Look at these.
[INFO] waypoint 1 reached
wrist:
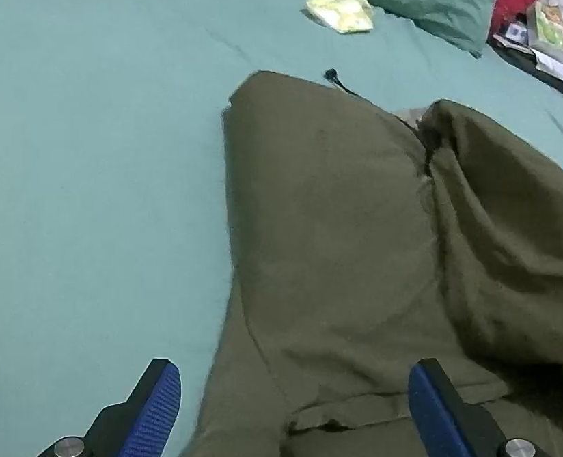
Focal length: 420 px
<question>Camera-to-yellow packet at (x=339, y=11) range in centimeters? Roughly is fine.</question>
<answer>63</answer>
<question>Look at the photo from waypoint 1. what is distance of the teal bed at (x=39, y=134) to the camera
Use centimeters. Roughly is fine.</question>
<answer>28</answer>
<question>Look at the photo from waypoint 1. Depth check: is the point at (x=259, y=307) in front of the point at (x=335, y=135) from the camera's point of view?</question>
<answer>Yes</answer>
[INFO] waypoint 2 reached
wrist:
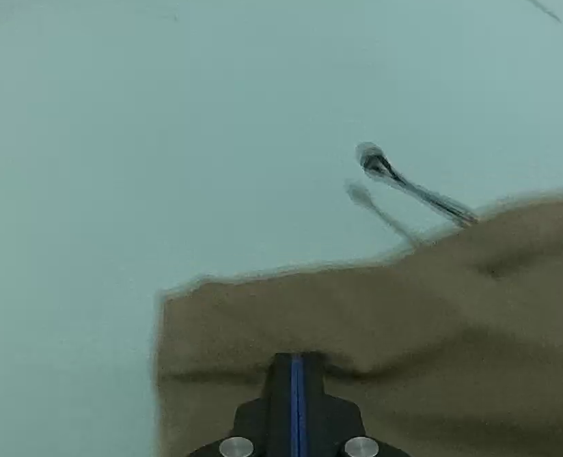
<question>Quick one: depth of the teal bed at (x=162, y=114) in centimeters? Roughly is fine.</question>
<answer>30</answer>
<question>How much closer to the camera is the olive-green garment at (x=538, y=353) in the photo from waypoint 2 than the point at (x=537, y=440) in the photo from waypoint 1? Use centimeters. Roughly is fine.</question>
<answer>7</answer>
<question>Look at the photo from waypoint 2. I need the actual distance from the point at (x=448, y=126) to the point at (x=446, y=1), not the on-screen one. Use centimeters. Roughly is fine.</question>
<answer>38</answer>
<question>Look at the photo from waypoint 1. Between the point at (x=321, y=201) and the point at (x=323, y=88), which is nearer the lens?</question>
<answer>point at (x=321, y=201)</answer>
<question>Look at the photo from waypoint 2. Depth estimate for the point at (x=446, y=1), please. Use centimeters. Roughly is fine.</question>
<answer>54</answer>
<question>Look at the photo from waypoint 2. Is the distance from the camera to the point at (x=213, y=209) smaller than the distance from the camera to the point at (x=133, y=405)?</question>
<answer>No</answer>
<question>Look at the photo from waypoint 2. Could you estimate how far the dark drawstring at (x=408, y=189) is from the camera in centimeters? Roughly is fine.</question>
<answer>26</answer>
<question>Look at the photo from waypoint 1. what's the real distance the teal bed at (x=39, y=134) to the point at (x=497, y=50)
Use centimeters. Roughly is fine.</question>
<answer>109</answer>
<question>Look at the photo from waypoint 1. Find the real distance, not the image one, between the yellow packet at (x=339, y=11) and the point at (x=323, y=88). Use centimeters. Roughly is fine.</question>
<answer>41</answer>
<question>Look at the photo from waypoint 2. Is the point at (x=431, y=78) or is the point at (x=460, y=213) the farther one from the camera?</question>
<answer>point at (x=431, y=78)</answer>
